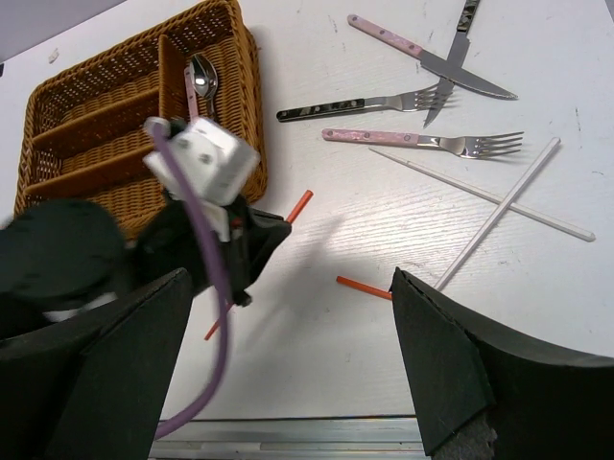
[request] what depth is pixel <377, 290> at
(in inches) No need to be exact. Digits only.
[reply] 15
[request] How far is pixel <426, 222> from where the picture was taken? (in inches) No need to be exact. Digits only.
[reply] 15
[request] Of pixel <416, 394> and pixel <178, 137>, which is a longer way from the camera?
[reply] pixel <178, 137>
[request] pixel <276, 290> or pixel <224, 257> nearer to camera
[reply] pixel <224, 257>
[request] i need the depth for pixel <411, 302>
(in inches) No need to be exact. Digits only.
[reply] 5
